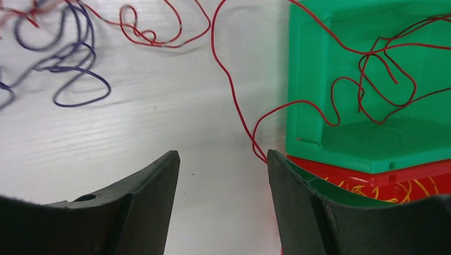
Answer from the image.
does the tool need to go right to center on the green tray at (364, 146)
yes
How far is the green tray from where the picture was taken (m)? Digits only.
0.185
